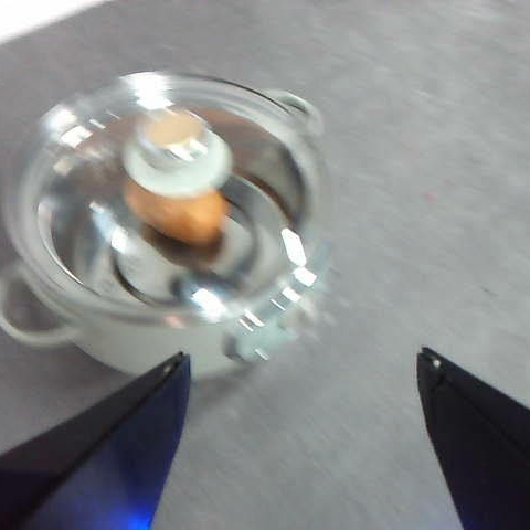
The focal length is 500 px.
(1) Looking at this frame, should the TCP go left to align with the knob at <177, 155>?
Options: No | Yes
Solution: Yes
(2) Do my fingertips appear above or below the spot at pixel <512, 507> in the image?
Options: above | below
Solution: above
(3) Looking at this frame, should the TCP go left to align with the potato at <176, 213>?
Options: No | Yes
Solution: Yes
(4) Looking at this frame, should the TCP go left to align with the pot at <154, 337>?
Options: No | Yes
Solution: Yes
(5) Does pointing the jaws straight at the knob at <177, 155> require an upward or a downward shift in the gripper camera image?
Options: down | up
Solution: up
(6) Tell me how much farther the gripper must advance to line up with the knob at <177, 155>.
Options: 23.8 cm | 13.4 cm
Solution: 23.8 cm
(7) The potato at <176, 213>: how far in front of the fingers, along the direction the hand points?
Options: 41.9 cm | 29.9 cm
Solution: 29.9 cm
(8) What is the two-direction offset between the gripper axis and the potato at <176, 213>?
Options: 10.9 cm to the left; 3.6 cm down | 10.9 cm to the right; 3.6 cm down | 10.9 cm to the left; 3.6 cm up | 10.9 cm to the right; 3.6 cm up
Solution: 10.9 cm to the left; 3.6 cm down
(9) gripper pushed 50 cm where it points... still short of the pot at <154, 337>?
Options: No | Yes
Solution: No
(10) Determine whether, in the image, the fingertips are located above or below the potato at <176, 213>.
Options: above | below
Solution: below
